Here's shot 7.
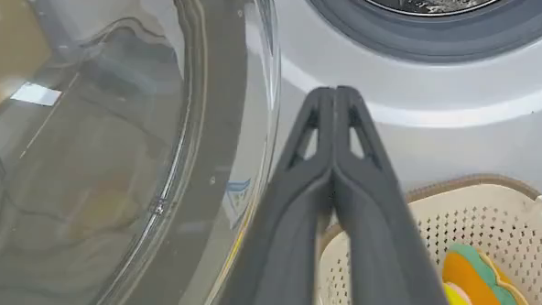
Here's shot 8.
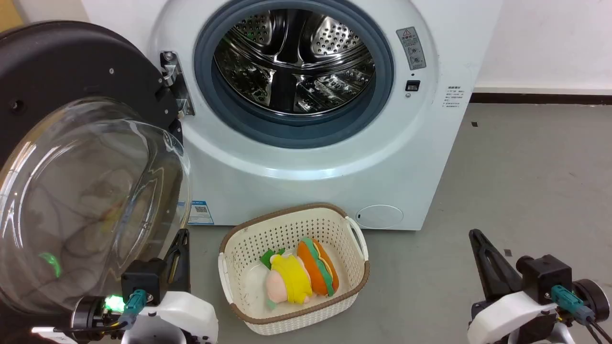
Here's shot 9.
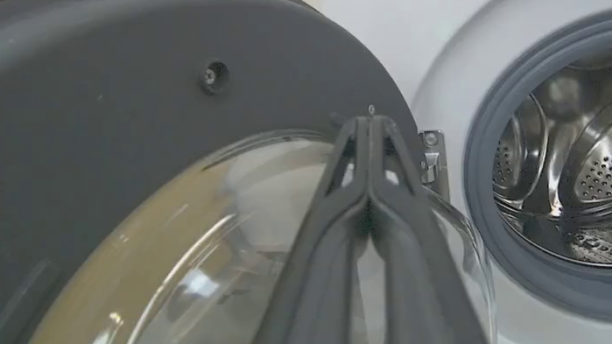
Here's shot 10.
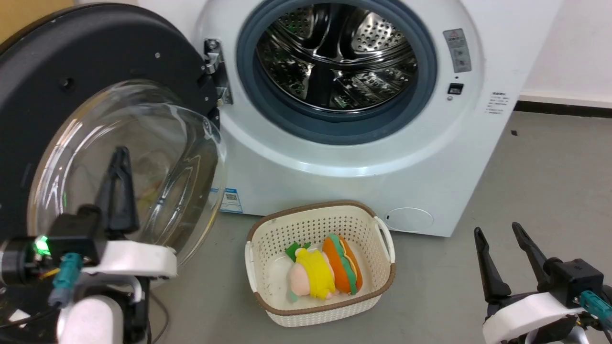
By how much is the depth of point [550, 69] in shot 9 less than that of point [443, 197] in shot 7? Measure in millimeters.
191 mm.
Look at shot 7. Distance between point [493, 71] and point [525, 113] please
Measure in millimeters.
Around 62 mm.
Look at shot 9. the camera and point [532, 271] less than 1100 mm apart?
Yep.
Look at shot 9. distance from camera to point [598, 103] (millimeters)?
Around 667 mm.
